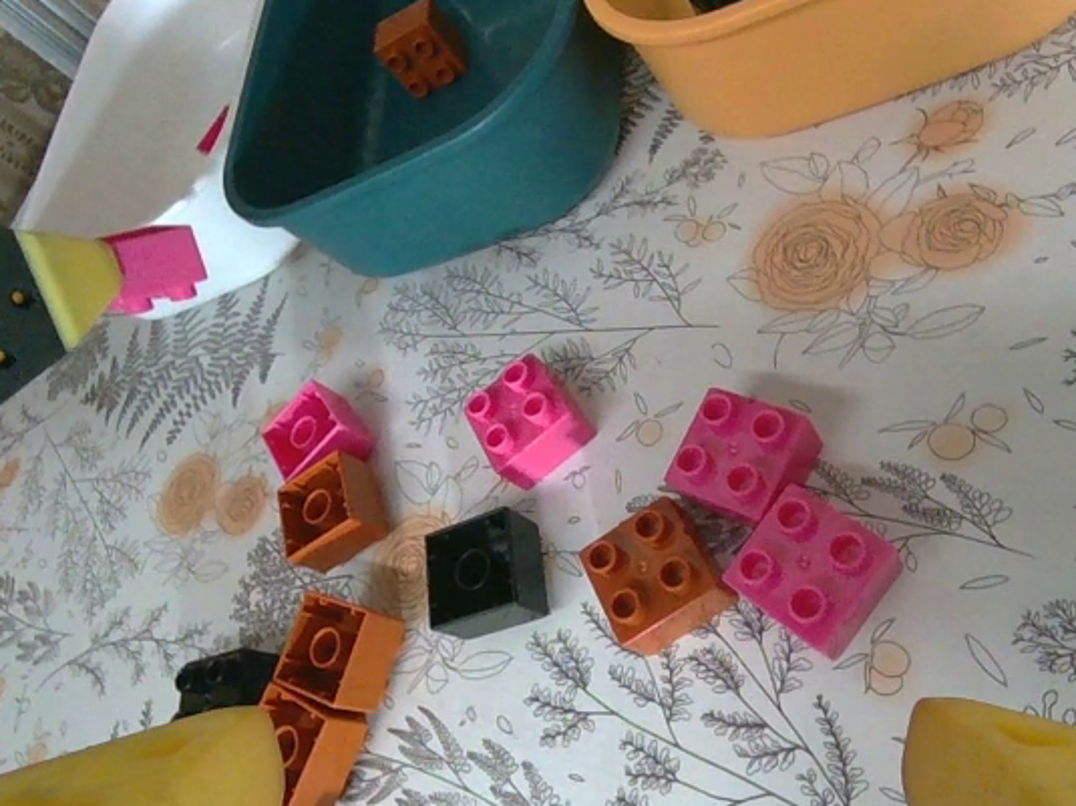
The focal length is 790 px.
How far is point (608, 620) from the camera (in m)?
0.218
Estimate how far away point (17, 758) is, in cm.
34.8
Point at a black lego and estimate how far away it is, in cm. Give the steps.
Location: (483, 569)
Opposite edges: (426, 590), (544, 556)
Span in the image = √((544 − 426)² + (590 − 556)²) = 123 px
Real span ≈ 3.8 cm
Depth = focal length × real span / span in the image = 790 × 3.8 / 123 = 24.4 cm
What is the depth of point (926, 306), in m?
0.227
